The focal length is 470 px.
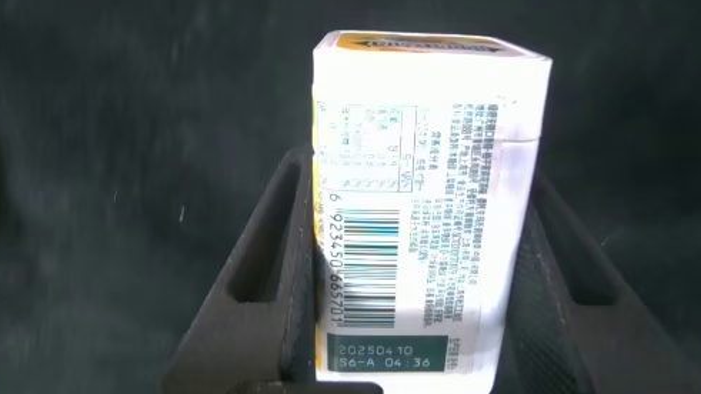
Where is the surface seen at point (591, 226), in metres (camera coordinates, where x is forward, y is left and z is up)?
(0.126, -0.067, -0.008)

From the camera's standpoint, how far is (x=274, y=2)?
104mm

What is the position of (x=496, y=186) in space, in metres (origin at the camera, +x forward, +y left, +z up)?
(0.084, -0.027, 0.002)

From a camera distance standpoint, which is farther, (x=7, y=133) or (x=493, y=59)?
(x=7, y=133)

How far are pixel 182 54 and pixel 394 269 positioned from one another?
70mm

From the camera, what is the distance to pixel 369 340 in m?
0.097

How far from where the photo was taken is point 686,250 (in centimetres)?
12.7

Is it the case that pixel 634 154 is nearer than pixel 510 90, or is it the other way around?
pixel 510 90

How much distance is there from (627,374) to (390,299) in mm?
42

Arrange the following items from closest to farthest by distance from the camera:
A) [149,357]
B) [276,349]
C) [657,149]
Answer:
[276,349] < [657,149] < [149,357]

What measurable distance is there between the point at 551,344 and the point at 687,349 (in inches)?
3.85

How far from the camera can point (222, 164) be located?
0.400 ft

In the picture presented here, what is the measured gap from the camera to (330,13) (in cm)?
10.4

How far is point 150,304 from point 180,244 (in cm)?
2.5

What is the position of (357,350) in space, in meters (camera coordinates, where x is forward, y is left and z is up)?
(0.098, -0.002, -0.032)

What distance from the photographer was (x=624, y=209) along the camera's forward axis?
4.83 inches

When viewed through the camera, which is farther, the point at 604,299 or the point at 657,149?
the point at 657,149

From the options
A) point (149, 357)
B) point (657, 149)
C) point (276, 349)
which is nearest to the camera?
point (276, 349)

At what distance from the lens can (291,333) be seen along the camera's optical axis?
77mm

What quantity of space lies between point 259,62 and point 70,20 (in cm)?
4.3

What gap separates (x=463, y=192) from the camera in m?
0.084

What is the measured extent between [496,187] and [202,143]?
0.245ft

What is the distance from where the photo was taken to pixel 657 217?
0.123 m
